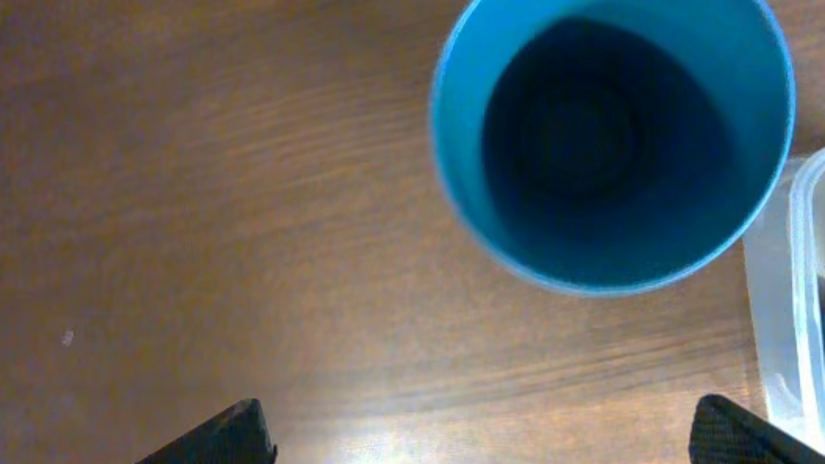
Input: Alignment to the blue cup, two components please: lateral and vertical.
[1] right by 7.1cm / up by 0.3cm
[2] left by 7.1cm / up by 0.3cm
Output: [1]
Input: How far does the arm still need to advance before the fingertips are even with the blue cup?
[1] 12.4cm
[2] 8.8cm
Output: [1]
